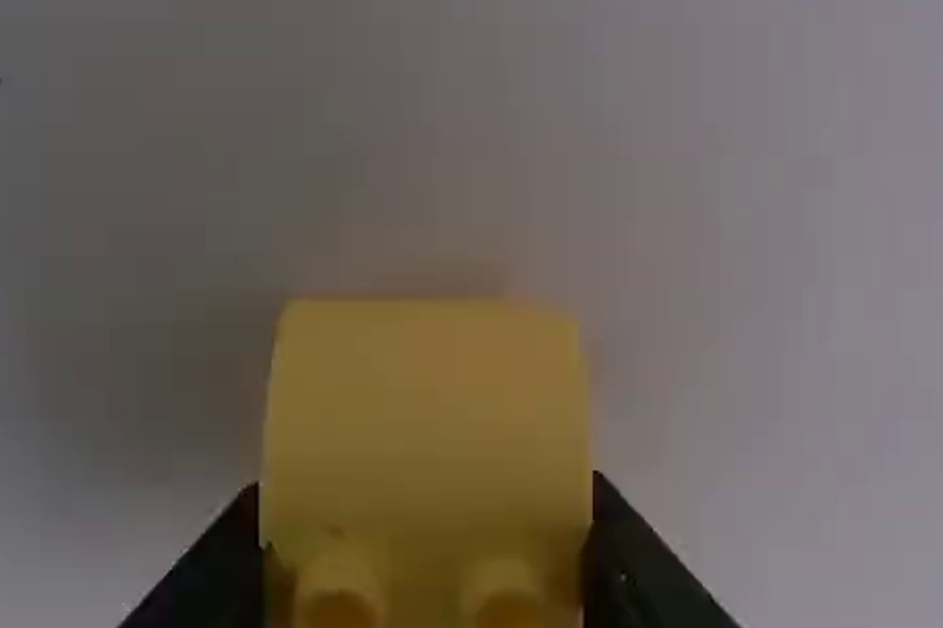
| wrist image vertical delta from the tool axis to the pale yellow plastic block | 1.7 cm up. |
